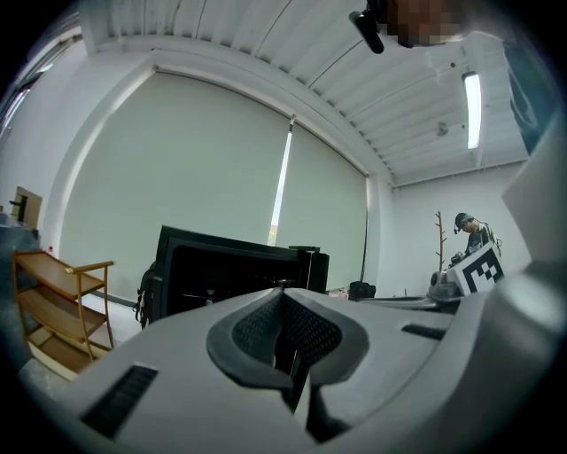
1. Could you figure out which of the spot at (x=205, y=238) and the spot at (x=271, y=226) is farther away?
the spot at (x=271, y=226)
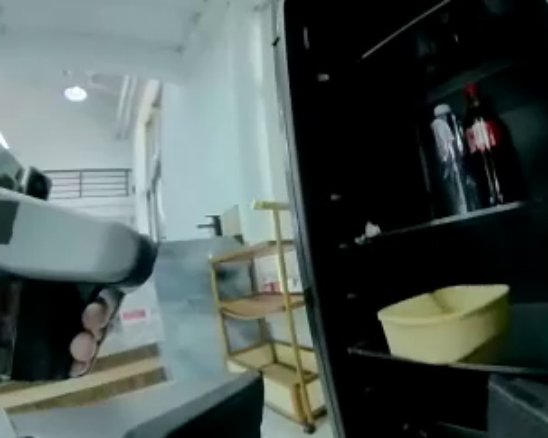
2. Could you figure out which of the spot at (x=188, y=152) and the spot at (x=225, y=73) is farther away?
the spot at (x=188, y=152)
